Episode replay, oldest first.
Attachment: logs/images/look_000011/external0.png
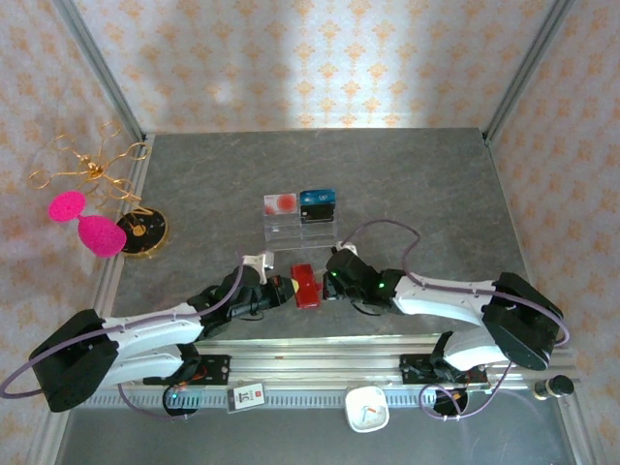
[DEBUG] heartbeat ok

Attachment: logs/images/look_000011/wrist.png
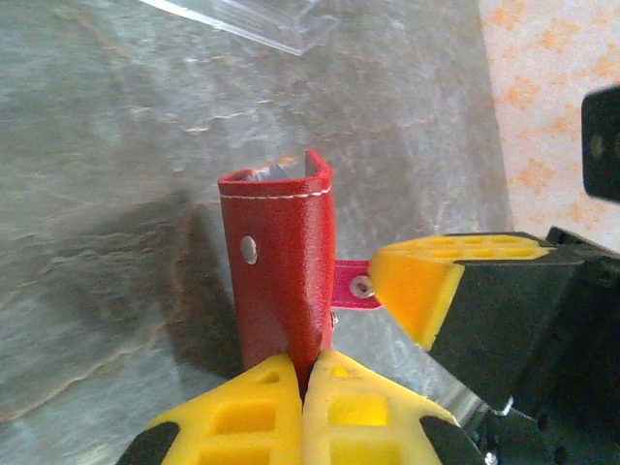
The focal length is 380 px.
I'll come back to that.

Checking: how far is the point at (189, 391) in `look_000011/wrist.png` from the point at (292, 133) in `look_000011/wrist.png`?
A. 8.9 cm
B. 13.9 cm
B
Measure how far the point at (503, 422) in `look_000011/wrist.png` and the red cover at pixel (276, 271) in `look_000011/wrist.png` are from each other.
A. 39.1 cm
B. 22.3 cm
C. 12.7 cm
A
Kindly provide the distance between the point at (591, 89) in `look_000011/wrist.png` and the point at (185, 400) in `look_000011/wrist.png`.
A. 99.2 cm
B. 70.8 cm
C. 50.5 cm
B
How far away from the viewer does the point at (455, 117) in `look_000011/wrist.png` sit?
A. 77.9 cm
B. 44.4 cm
B
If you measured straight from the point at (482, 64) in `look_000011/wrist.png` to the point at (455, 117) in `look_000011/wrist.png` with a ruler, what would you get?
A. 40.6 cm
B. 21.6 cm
B
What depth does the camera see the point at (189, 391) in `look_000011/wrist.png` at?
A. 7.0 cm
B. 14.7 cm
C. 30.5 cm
B
